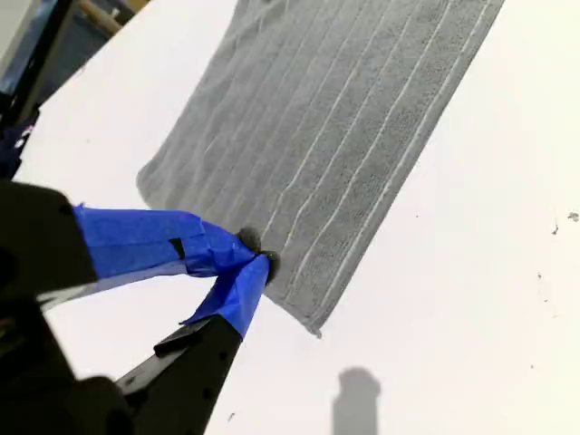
Which of the spot at 84,98 and the towel at 335,137 is at the front, depth-wise?
towel at 335,137

Estimate the distance between the camera and the spot at 323,362. Use millimeters.
208

What's the z-distance of the spot at 243,172 from the camera in millimeters?
301

200 mm — is the spot at 120,346 closer than that to the camera?
No.

What's the depth to the spot at 271,53 in millimeters?
334

Distance of the spot at 534,63 from camera < 330 mm?
Yes.

